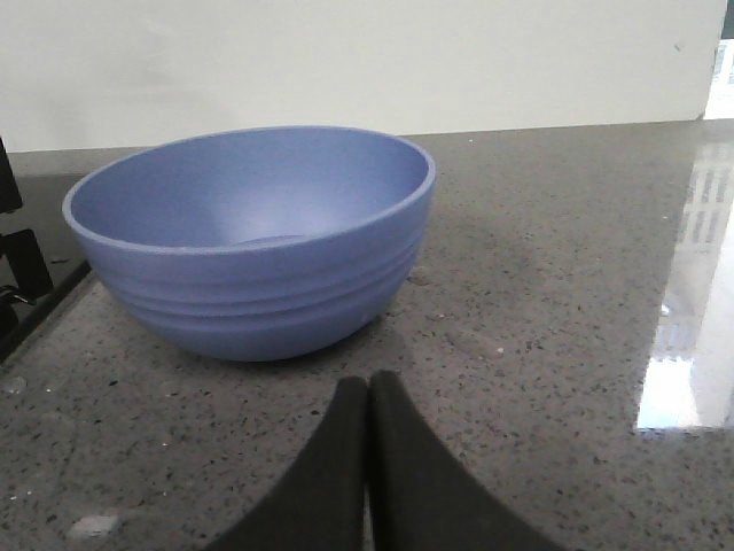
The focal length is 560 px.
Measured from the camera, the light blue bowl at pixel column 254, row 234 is 12.3 inches away.
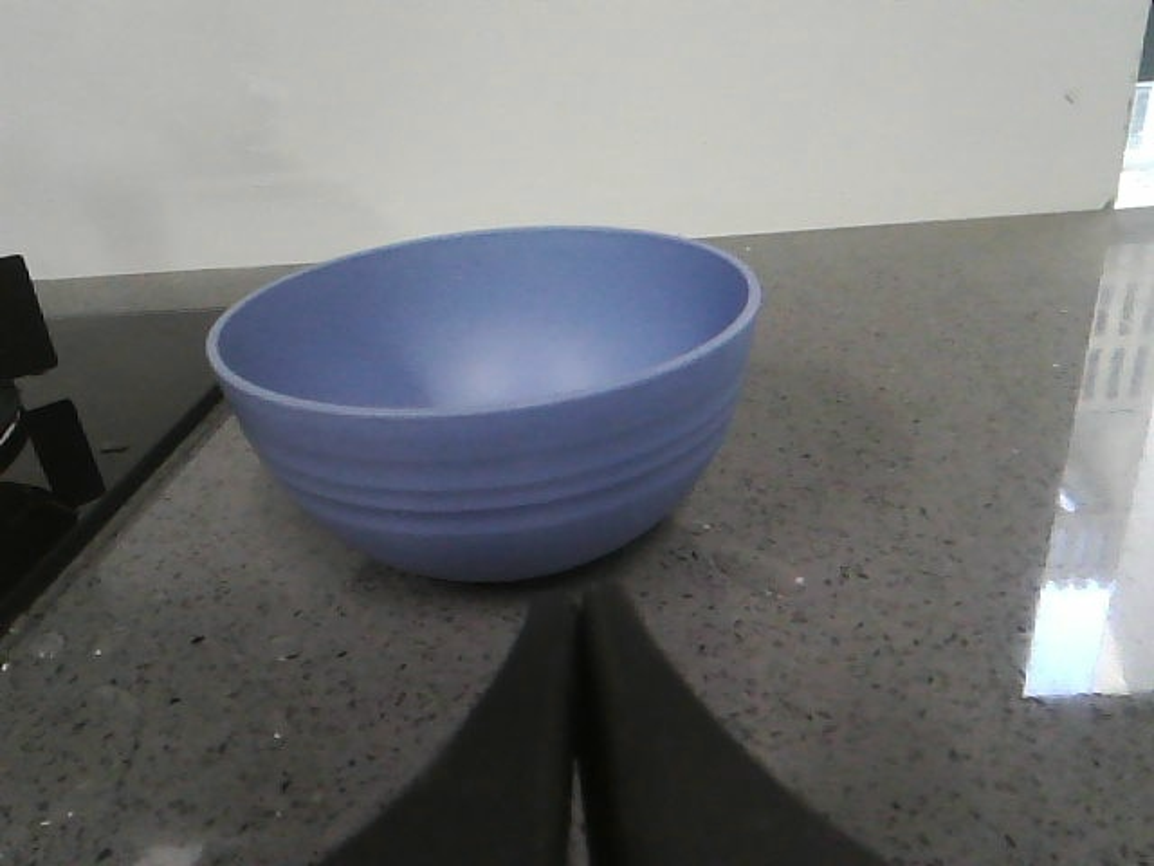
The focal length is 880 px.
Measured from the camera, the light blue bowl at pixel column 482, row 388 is 12.6 inches away.
